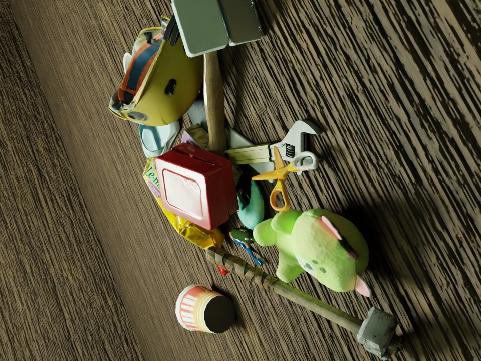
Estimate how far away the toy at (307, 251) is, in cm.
67.2
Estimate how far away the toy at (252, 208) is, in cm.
89.0
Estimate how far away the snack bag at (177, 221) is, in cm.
107.9
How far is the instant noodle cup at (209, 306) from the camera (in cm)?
119.6
